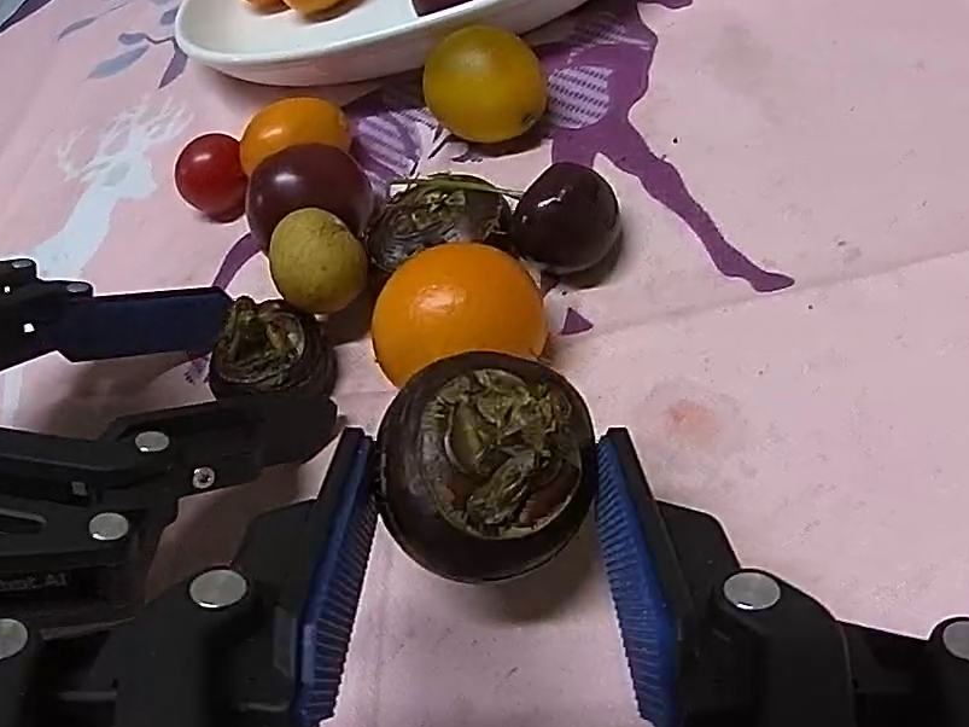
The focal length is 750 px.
(1) If this photo were flipped upside down, would the dark round fruit near (x=485, y=440) appear below the orange near (x=459, y=297)?
Solution: no
(2) Which of the orange near (x=459, y=297) or the dark round fruit near (x=485, y=440) would a wiper moving upward from the image's bottom border reach sooner?
Solution: the dark round fruit
